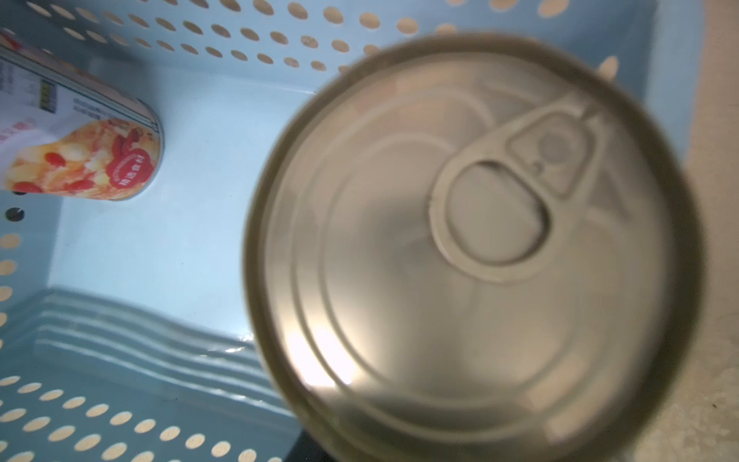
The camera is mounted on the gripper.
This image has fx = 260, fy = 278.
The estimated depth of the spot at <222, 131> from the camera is 16.5 centimetres.
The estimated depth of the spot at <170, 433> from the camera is 14.1 centimetres.
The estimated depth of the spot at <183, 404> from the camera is 15.9 centimetres.
